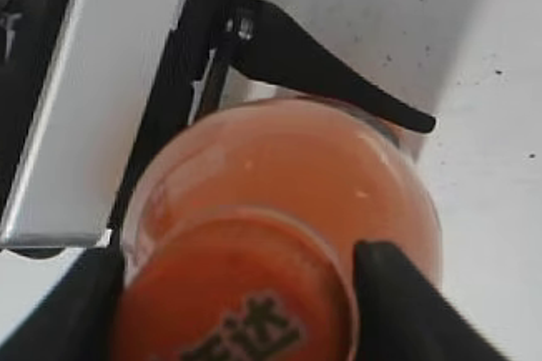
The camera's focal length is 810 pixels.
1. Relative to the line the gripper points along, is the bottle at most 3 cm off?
Yes
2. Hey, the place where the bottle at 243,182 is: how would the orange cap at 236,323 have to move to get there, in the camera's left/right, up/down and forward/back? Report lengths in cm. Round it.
right by 0, up by 1, forward by 3
